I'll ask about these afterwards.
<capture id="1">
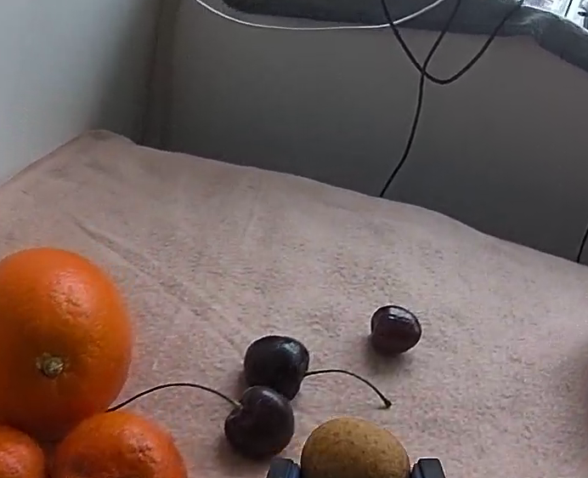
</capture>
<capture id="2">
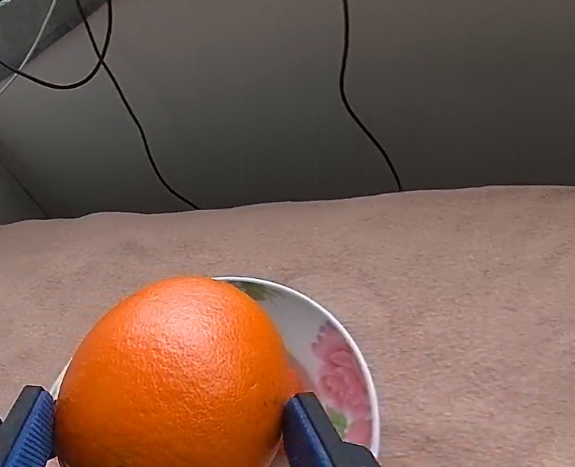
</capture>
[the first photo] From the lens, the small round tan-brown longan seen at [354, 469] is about 4 inches away.
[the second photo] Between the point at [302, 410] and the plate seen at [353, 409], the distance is 3 inches.
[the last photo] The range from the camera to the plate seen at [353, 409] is 7 inches.
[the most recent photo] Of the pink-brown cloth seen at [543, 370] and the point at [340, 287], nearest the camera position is the pink-brown cloth seen at [543, 370].
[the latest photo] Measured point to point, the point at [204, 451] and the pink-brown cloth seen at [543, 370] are 7 inches apart.
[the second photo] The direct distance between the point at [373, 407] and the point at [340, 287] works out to 4 inches.
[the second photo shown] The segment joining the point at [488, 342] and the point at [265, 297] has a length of 5 inches.
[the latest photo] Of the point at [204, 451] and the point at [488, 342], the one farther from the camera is the point at [488, 342].
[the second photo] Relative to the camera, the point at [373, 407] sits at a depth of 7 inches.
